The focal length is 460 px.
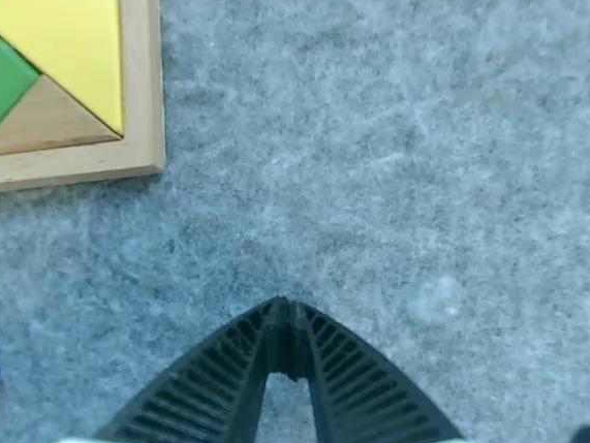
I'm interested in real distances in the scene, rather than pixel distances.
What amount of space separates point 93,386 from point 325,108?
0.110m

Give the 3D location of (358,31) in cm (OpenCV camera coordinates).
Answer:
(2.0, -6.0, 14.8)

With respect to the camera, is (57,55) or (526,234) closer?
(526,234)

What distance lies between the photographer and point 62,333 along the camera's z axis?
14.7 cm

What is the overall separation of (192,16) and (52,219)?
0.081 metres

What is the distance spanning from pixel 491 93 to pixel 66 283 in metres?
0.143

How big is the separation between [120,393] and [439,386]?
9.3 cm

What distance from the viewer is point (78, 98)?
148mm

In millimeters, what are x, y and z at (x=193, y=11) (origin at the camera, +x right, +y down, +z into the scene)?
(-34, -70, 158)

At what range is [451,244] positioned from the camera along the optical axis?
134 mm

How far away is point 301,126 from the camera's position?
14.6 cm

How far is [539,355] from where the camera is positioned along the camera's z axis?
12.5cm

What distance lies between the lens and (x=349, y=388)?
0.092 meters

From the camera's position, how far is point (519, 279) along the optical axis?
12.9 centimetres

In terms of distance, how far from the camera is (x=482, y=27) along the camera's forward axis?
142 millimetres

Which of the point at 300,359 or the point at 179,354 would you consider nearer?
the point at 300,359

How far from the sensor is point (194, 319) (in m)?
0.141

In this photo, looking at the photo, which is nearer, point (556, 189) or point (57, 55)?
point (556, 189)

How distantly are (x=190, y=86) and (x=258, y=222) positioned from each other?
51mm

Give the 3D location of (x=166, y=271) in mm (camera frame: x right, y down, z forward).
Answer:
(-39, 15, 145)

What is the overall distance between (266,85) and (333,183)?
3.9cm
